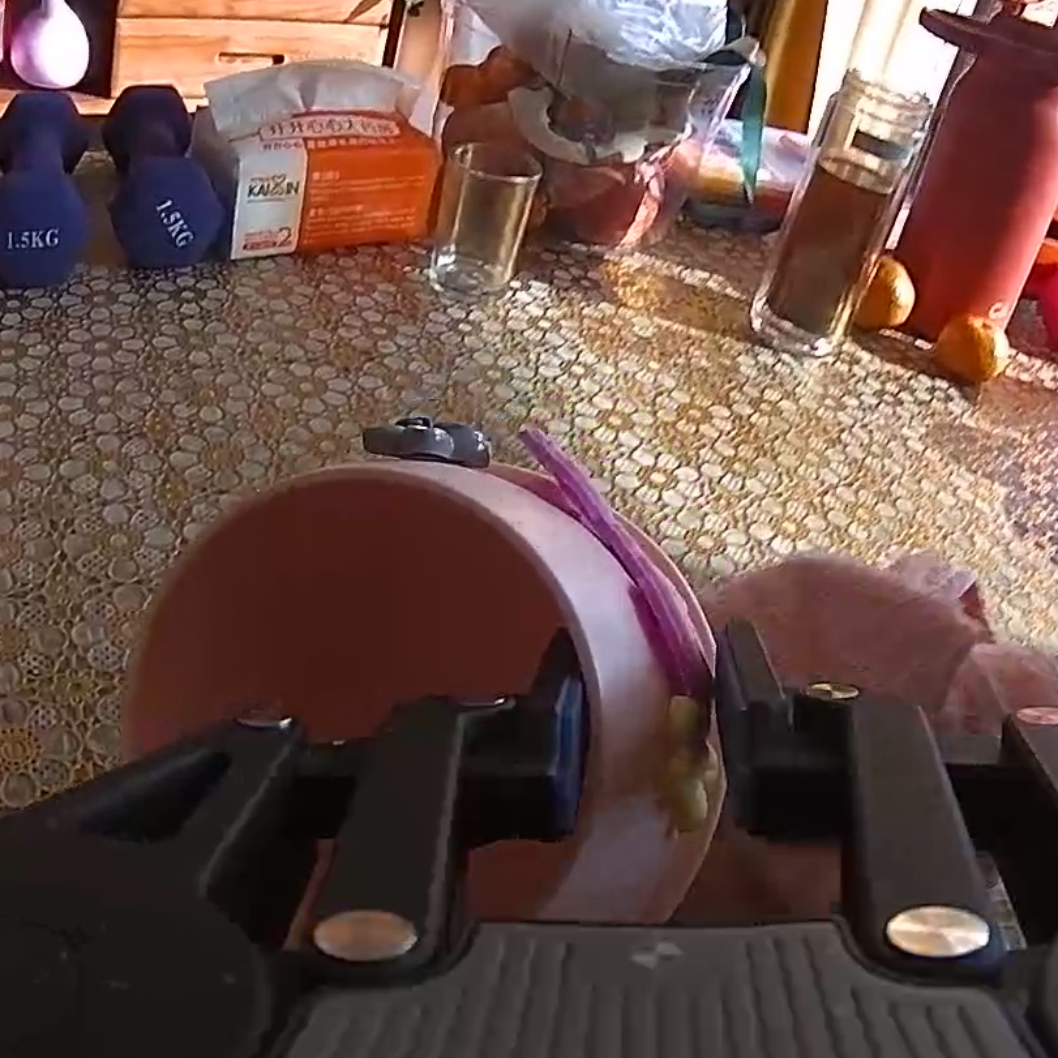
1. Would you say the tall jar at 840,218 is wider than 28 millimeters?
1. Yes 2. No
1
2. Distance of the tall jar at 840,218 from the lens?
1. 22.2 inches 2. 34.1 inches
1
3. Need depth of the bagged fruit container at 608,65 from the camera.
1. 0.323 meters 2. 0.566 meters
2
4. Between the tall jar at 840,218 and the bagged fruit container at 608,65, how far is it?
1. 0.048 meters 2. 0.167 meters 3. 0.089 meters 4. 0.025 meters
2
